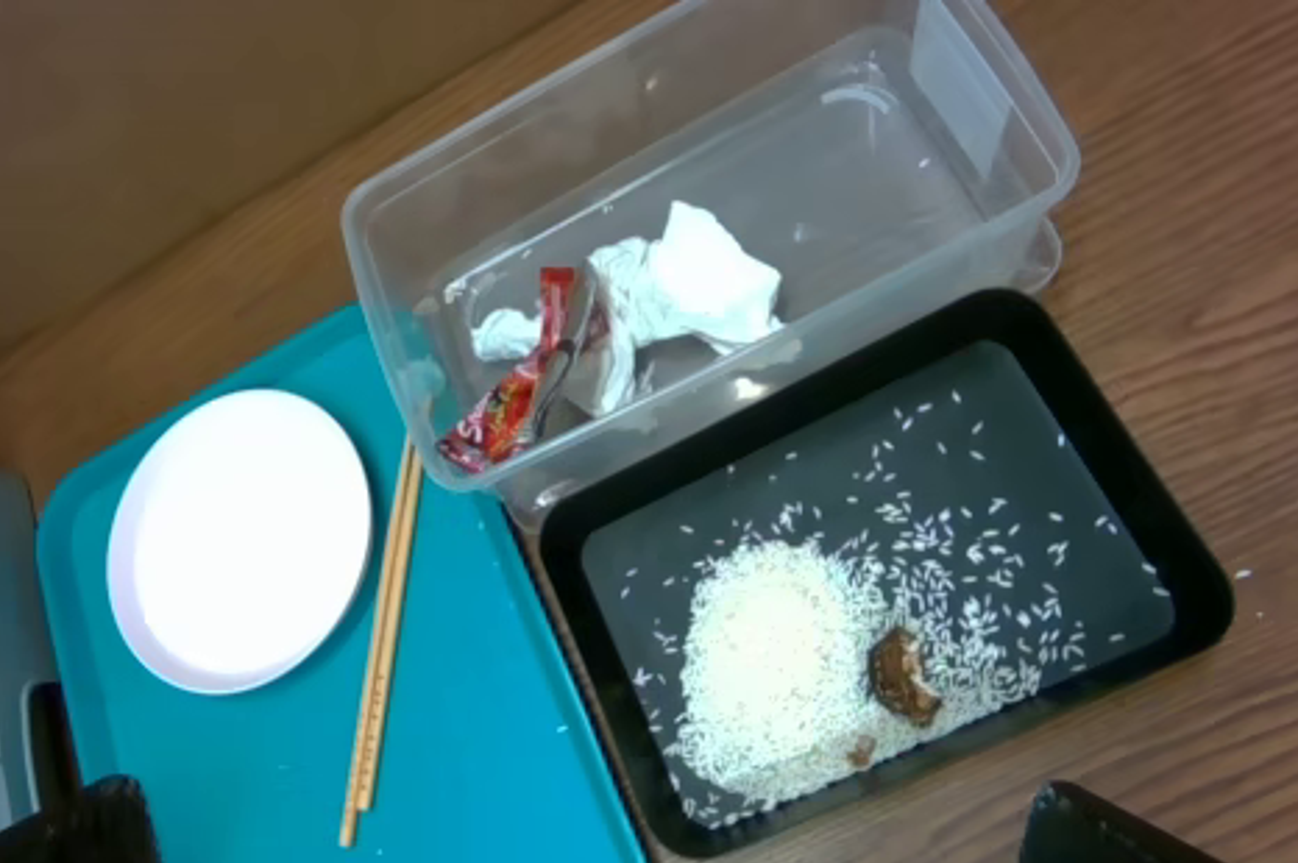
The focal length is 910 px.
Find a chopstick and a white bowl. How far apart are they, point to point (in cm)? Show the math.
Chopstick: at (396, 560), depth: about 52.7 cm
White bowl: at (246, 513), depth: about 56.5 cm
Offset in the image plane: about 10.6 cm
Depth offset = 56.5 - 52.7 = 3.8 cm
Total distance = sqrt(offset in the image plane^2 + depth offset^2) = sqrt(10.6^2 + 3.8^2) = 11.3 cm
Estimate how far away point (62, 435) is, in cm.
63.3
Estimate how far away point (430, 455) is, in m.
0.43
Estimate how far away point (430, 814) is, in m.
0.48
